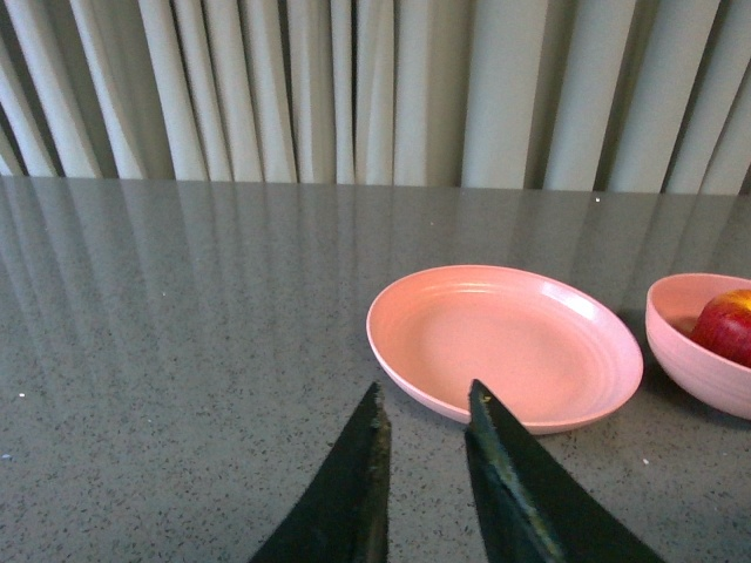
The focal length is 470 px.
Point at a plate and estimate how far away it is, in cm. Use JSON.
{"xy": [506, 343], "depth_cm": 36.5}
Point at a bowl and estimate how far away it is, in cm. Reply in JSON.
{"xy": [694, 358], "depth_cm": 28.1}
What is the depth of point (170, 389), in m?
0.32
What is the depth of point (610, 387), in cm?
30.9
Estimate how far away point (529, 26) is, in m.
0.60
